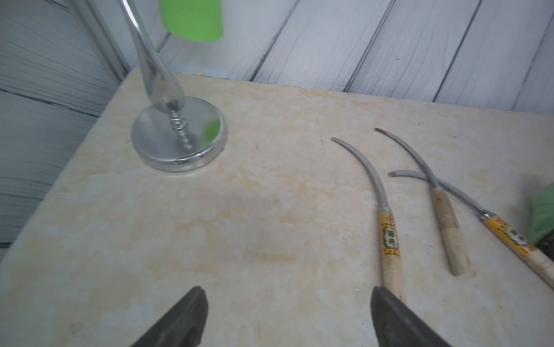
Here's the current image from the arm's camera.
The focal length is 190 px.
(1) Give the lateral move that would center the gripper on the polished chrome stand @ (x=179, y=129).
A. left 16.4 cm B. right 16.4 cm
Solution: A. left 16.4 cm
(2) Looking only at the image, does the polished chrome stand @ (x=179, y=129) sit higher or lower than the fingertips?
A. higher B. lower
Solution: A. higher
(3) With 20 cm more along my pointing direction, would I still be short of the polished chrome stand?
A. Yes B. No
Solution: A. Yes
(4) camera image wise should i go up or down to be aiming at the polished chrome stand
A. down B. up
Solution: B. up
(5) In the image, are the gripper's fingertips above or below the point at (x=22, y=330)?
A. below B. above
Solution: B. above
